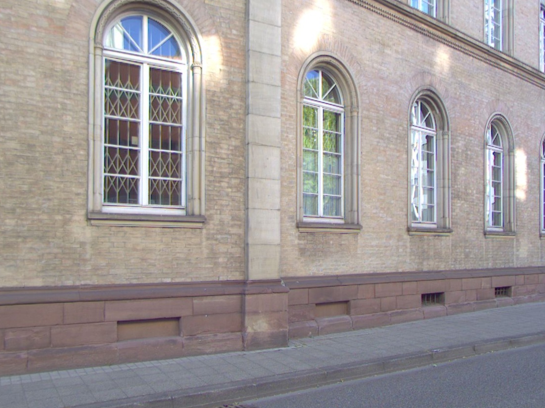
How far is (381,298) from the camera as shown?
29.9 ft

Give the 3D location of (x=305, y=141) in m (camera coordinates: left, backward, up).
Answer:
(-0.59, -8.84, 1.07)

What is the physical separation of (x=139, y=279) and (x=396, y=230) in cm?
542

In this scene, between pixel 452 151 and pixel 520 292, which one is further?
pixel 520 292

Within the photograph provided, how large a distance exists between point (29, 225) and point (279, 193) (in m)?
3.69

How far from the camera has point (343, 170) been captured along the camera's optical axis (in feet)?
29.2

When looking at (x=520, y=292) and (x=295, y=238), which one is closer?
(x=295, y=238)

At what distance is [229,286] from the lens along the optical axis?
668cm

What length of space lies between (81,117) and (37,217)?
1295mm

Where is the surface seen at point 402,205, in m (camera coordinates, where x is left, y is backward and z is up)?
(-2.57, -9.76, -0.04)

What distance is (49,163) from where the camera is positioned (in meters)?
5.65

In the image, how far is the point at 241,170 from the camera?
275 inches

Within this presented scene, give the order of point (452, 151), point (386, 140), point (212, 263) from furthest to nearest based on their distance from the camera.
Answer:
point (452, 151)
point (386, 140)
point (212, 263)

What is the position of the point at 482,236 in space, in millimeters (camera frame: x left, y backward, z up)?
(-5009, -11799, -761)

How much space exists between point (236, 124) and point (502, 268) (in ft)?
27.8

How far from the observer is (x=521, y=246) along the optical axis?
42.9 ft

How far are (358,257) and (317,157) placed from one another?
192cm

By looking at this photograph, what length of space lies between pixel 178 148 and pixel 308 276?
293cm

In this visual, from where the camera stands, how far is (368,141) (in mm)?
9179

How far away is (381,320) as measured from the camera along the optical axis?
352 inches

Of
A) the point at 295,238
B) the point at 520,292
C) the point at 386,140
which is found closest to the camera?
the point at 295,238

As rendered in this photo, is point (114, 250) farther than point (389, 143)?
No

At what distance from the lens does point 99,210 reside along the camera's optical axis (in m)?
5.92
